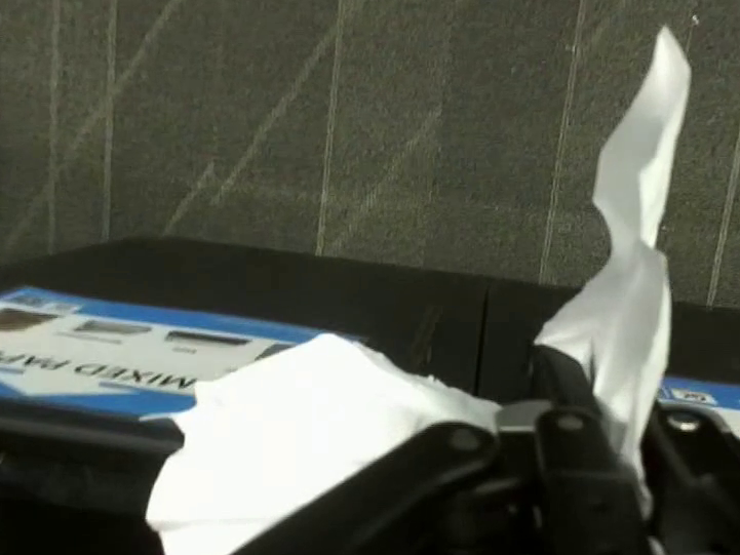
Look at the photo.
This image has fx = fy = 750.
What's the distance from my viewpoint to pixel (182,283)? 29.7 inches
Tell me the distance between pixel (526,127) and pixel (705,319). 13.5 inches
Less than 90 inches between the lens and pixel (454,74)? Yep
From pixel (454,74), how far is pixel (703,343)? 19.2 inches
